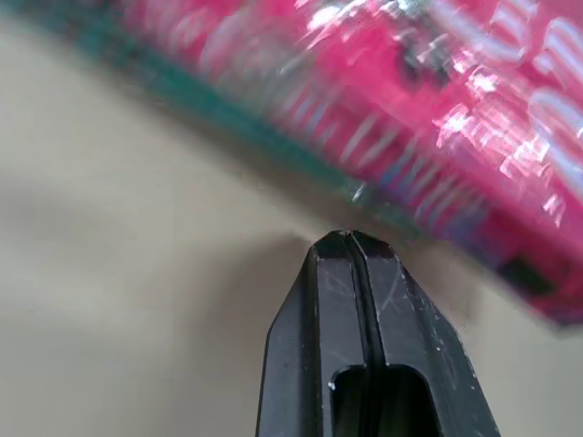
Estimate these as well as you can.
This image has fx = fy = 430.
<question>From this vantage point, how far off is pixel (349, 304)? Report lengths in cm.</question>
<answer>6.7</answer>
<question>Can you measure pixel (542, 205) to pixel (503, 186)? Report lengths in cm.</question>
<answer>1.1</answer>
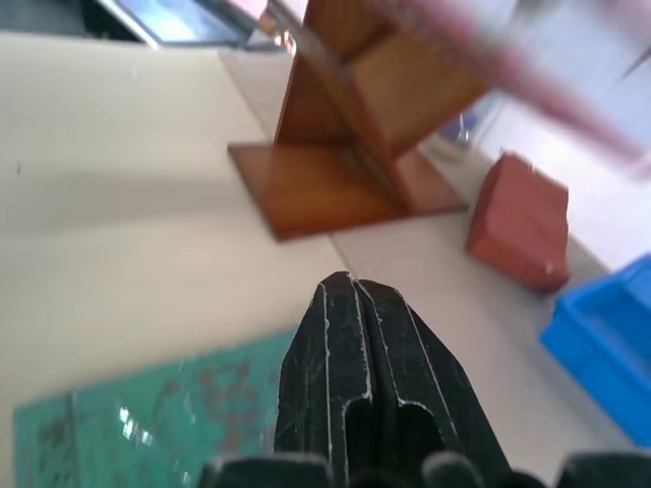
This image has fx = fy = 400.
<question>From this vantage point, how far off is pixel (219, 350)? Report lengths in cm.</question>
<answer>33.3</answer>
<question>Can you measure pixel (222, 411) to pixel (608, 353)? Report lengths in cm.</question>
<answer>37.1</answer>
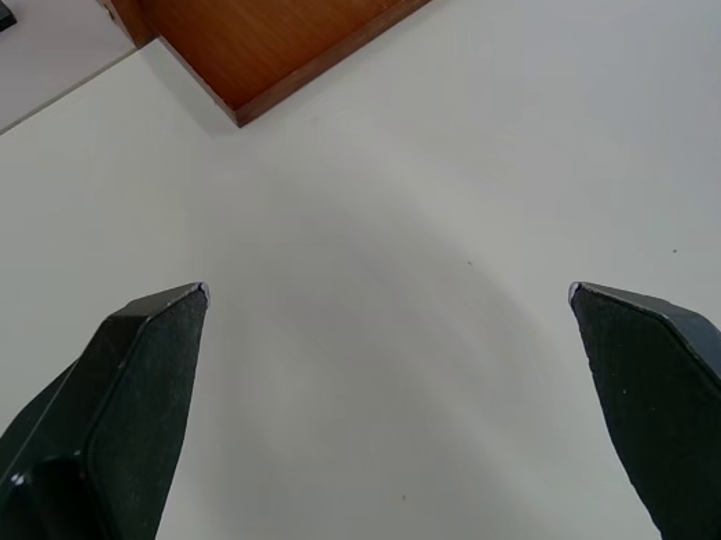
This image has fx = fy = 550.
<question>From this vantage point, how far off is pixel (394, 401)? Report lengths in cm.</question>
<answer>15.6</answer>
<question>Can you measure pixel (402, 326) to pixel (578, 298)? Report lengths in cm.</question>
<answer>7.0</answer>
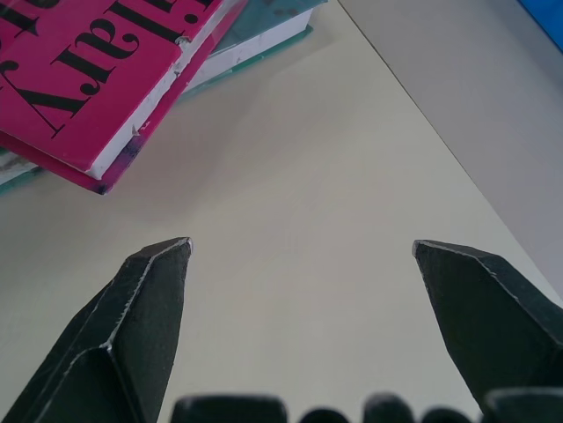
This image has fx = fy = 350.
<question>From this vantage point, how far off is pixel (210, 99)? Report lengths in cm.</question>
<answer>24.1</answer>
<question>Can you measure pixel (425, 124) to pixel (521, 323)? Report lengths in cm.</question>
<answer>26.1</answer>
